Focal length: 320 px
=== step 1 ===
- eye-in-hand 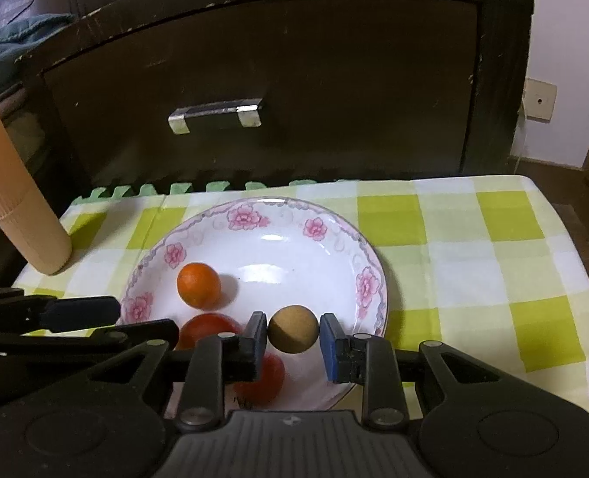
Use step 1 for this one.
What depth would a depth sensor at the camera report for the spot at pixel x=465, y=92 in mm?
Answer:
around 219 mm
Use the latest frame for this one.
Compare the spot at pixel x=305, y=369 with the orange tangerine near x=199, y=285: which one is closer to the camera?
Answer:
the spot at pixel x=305, y=369
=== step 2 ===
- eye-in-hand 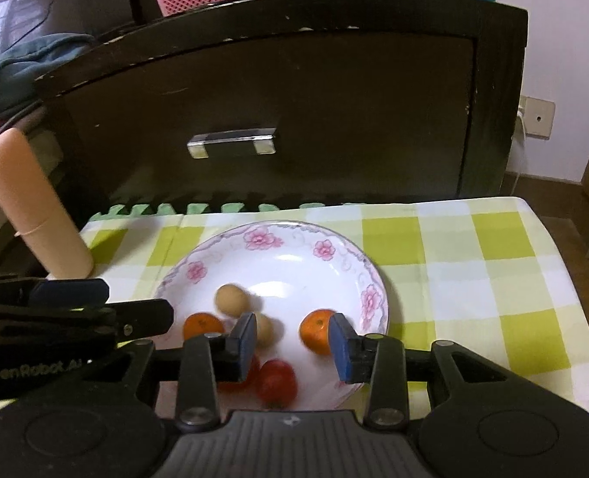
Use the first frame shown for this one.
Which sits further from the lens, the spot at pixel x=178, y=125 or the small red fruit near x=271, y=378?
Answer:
the spot at pixel x=178, y=125
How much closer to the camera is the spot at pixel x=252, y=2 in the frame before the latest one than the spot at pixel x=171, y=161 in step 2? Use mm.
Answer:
142 mm
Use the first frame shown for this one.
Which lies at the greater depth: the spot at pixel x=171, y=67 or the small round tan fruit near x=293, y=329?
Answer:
the spot at pixel x=171, y=67
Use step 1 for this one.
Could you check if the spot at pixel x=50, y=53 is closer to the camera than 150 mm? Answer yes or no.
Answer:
no
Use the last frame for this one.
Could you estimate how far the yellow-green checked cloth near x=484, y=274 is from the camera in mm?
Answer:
around 241 mm
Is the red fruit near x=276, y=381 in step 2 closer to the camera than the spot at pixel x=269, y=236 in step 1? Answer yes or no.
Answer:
yes
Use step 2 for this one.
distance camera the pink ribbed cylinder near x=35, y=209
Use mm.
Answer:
around 234 mm
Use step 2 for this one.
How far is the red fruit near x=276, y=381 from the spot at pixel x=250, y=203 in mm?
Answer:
around 221 mm
